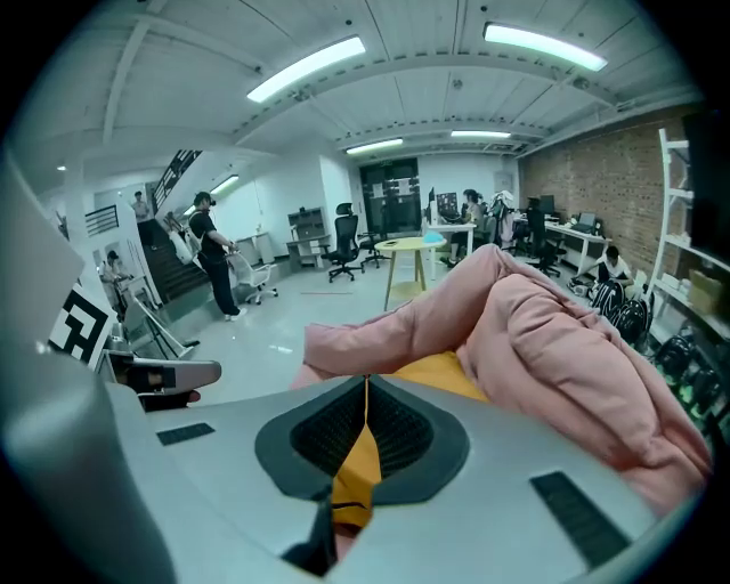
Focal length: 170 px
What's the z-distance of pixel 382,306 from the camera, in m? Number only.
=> 1.889
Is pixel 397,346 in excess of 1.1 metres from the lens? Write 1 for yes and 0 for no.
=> 0
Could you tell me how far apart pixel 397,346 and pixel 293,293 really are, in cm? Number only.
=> 242.9
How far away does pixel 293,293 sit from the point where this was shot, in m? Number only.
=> 2.588
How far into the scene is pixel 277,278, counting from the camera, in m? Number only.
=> 3.325
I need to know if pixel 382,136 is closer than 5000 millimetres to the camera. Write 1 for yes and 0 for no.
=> 1
